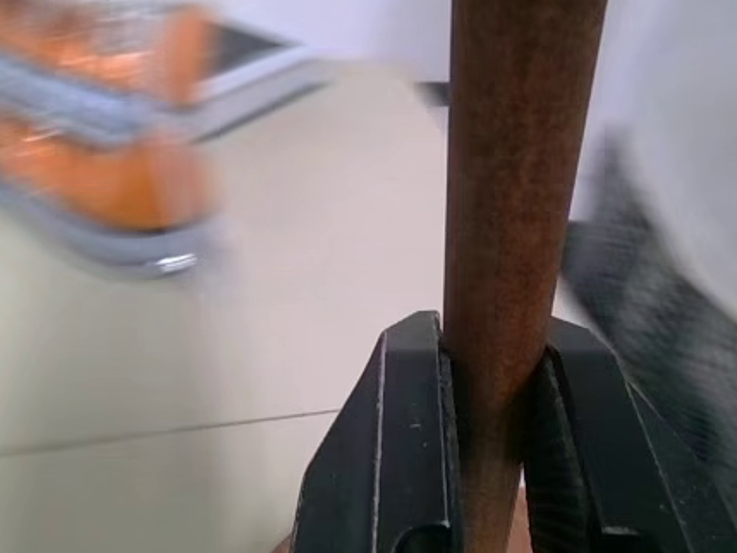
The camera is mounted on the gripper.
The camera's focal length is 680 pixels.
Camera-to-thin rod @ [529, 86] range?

6.1 cm.

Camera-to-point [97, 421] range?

26.0 cm.

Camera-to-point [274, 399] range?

27.6 cm.

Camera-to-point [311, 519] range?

6.0 cm.

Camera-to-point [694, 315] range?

32.3 cm.

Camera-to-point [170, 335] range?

30.4 cm.

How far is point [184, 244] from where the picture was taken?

35.9 cm.

